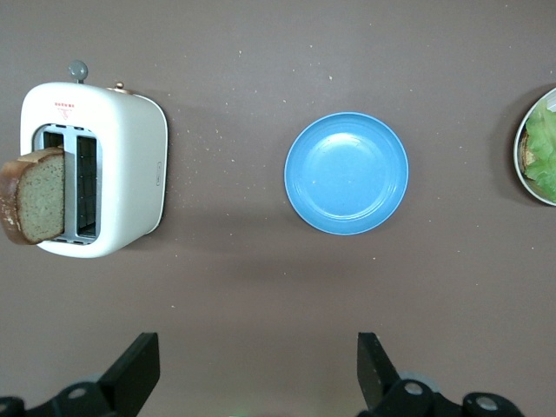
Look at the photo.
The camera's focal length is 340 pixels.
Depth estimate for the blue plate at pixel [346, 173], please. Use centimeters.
Seen from the camera, the blue plate at pixel [346, 173] lies at a depth of 55.7 cm.

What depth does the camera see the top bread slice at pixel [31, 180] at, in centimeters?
The estimated depth of the top bread slice at pixel [31, 180] from the camera is 36.8 cm.

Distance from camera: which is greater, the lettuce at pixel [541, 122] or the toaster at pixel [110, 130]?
Of the pair the lettuce at pixel [541, 122] and the toaster at pixel [110, 130], the one farther out is the lettuce.

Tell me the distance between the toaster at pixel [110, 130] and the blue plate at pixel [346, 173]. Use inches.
The toaster at pixel [110, 130] and the blue plate at pixel [346, 173] sit about 13.8 in from each other.

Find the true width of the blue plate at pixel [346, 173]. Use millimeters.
The estimated width of the blue plate at pixel [346, 173] is 198 mm.

